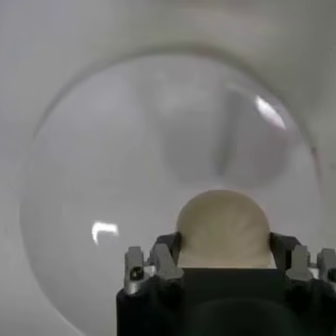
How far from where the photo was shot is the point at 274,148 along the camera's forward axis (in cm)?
31.8

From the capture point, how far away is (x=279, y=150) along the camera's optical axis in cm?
31.5

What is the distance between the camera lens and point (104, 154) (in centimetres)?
33.2

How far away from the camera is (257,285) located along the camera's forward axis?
0.482 ft

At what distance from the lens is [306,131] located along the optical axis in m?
0.330

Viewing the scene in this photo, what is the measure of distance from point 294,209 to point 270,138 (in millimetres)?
83

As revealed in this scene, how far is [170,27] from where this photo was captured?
0.329 metres

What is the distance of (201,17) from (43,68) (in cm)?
17.7

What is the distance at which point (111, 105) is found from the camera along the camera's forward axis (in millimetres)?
324

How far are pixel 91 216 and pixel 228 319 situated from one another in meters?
0.238

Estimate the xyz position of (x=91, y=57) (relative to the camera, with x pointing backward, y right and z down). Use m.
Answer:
(-0.333, -0.080, -0.117)

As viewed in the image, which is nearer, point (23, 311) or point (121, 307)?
point (121, 307)

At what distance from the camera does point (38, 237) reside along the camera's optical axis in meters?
0.337

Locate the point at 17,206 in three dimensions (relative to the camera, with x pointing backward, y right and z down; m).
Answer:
(-0.341, -0.157, 0.041)

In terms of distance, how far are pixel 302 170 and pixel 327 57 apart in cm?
13.9

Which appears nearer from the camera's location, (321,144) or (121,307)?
(121,307)

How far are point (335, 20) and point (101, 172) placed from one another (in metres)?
0.319

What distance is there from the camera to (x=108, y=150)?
332 millimetres

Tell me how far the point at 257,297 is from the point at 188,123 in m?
0.219

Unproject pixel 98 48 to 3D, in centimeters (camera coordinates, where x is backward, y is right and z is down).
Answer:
(-33.2, -7.3, -12.8)

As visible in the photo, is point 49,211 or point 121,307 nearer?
point 121,307
